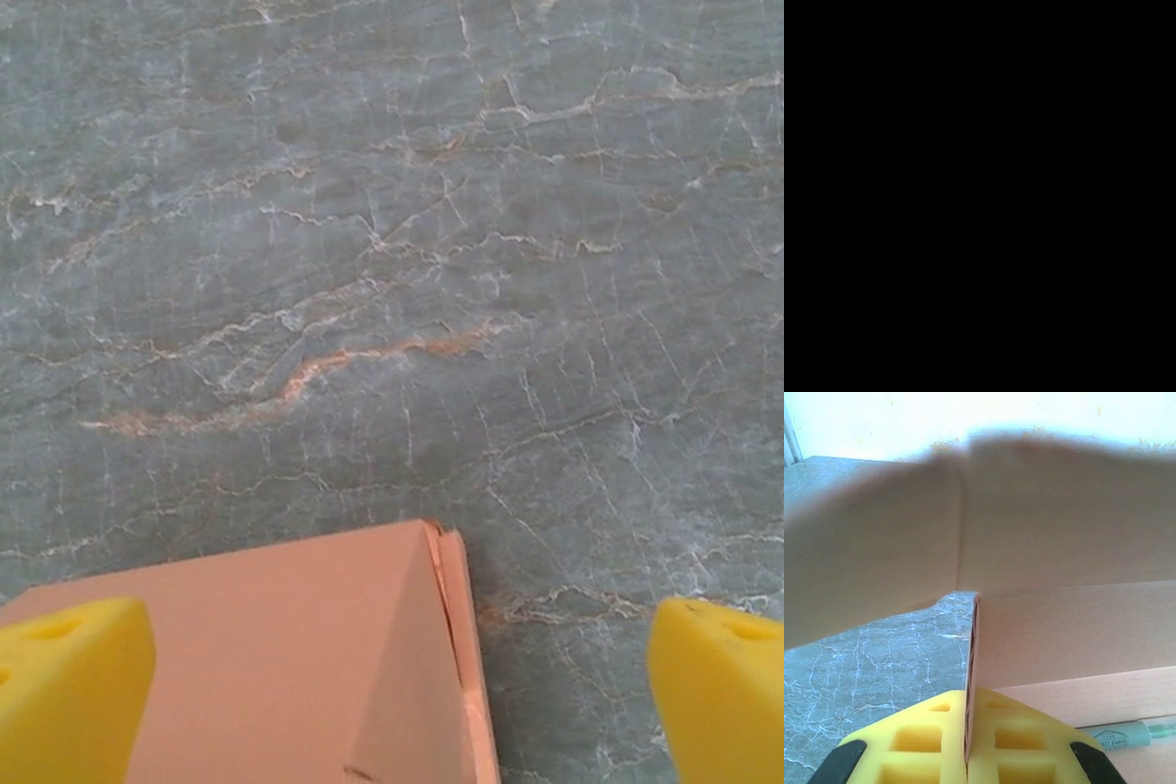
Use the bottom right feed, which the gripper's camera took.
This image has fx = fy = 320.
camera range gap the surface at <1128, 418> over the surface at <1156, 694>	28cm.
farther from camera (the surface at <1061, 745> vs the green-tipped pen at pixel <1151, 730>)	The green-tipped pen at pixel <1151, 730>.
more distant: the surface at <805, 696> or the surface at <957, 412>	The surface at <957, 412>.
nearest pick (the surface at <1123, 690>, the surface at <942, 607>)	The surface at <1123, 690>.
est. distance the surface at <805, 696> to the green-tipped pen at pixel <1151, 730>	18cm.
